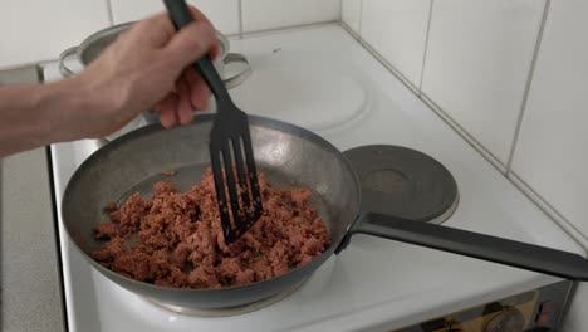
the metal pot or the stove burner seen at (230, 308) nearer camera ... stove burner
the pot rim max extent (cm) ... 19.2
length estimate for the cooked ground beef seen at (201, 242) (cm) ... 23.6
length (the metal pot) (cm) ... 24.8
